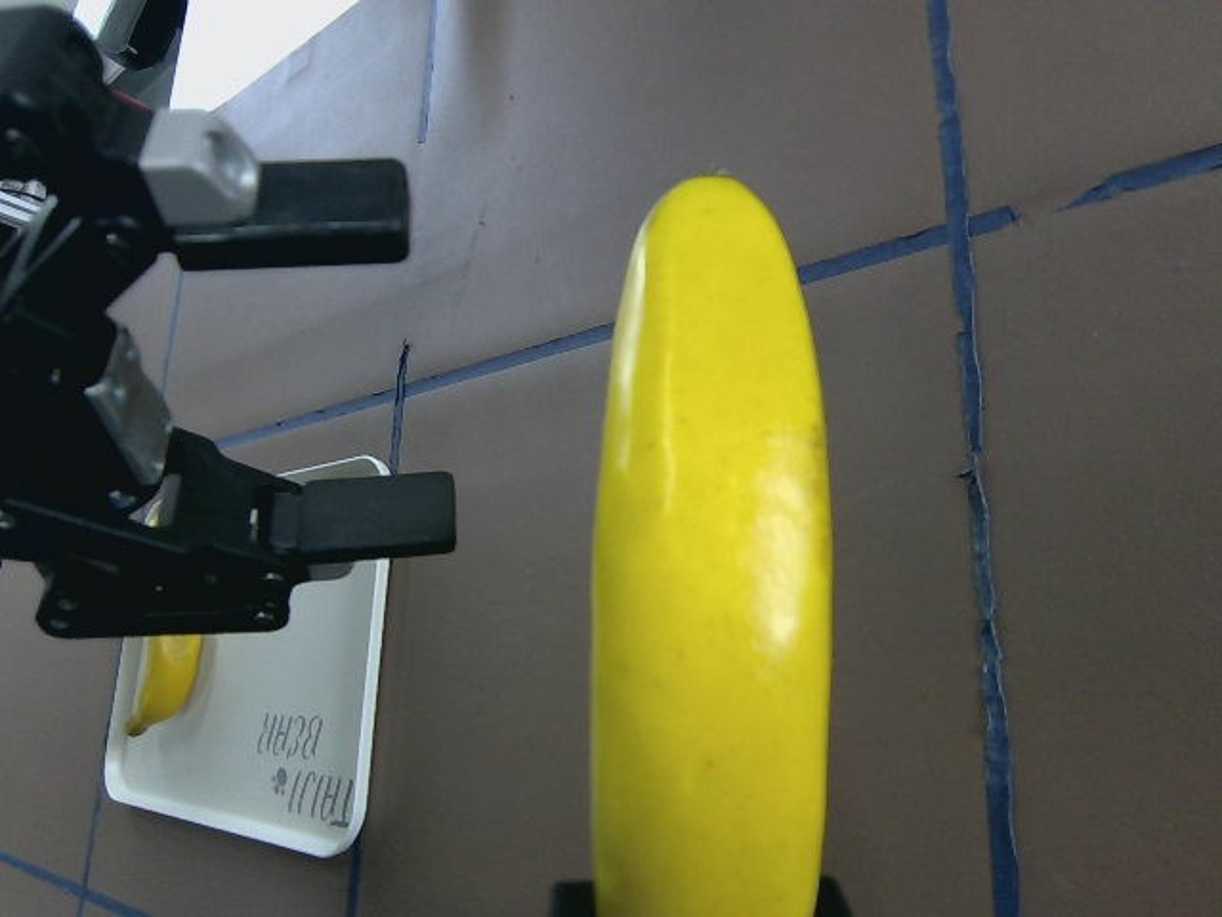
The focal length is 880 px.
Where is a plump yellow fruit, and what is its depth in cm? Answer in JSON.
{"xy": [715, 516], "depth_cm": 11.8}
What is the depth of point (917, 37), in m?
0.428
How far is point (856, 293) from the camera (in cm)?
42.0
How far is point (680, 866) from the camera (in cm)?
11.4
